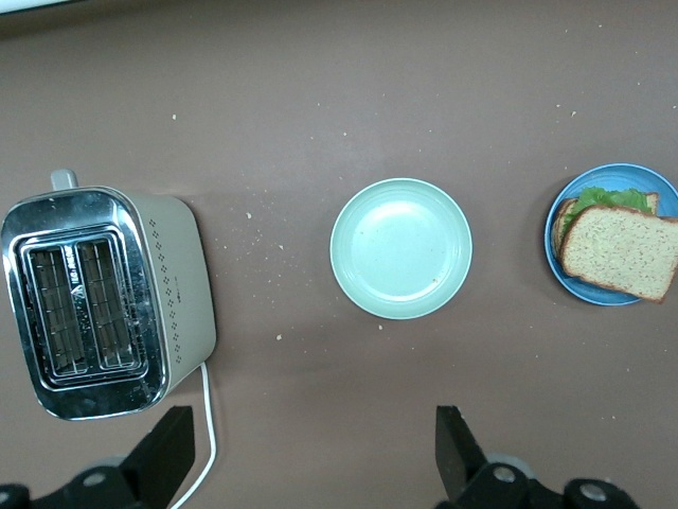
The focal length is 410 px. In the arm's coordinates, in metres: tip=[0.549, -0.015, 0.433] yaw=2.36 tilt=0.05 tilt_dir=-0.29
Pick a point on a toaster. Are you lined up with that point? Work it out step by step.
Toaster: at (104, 262)
Spot straight below the gripper: (348, 269)
Error right in the picture ≈ -0.268 m
Error up in the picture ≈ 0.031 m
Picture right, in the arm's axes = (cos(yaw), sin(yaw)) = (cos(2.36), sin(2.36)) = (-0.710, 0.704)
Picture up, in the arm's axes = (-sin(yaw), cos(yaw)) = (-0.704, -0.710)
Move = error right × picture right + error up × picture up = -0.268 × (-0.710, 0.704) + 0.031 × (-0.704, -0.710) = (0.168, -0.211) m
Target = tip + move = (0.549, -0.015) + (0.168, -0.211) = (0.717, -0.226) m
Length of the move = √(0.168² + (-0.211)²) = 0.270 m
Lined up (within 0.02 m)? 0.270 ≥ 0.02, so no
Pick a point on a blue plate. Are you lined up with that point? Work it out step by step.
Blue plate: at (400, 248)
Spot straight below the gripper: (348, 269)
Error right in the picture ≈ 0.076 m
Error up in the picture ≈ 0.028 m
Picture right, in the arm's axes = (cos(yaw), sin(yaw)) = (cos(2.36), sin(2.36)) = (-0.710, 0.704)
Picture up, in the arm's axes = (-sin(yaw), cos(yaw)) = (-0.704, -0.710)
Move = error right × picture right + error up × picture up = 0.076 × (-0.710, 0.704) + 0.028 × (-0.704, -0.710) = (-0.074, 0.034) m
Target = tip + move = (0.549, -0.015) + (-0.074, 0.034) = (0.475, 0.019) m
Length of the move = √((-0.074)² + 0.034²) = 0.081 m
Lined up (within 0.02 m)? 0.081 ≥ 0.02, so no
